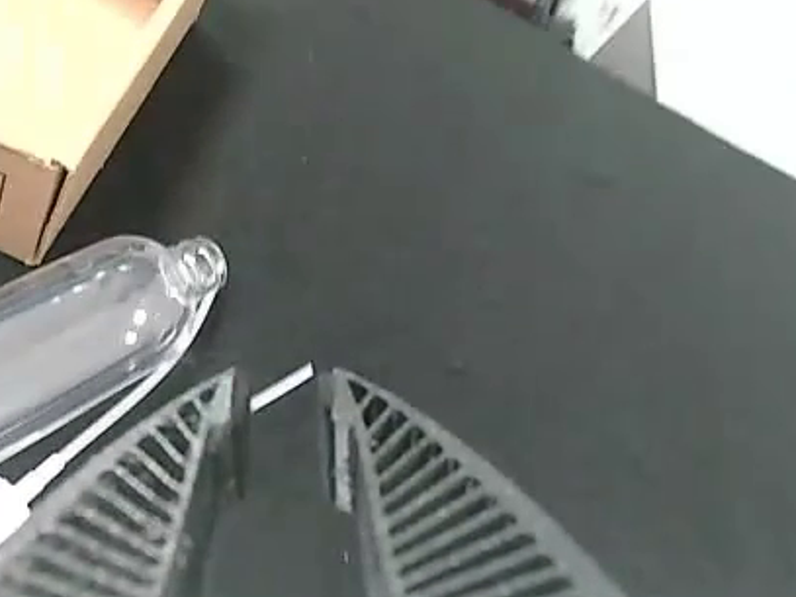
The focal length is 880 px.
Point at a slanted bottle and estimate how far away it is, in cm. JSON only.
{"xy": [36, 349], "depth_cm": 23.7}
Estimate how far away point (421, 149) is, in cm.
38.9
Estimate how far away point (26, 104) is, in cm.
31.8
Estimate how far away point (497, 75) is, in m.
0.443
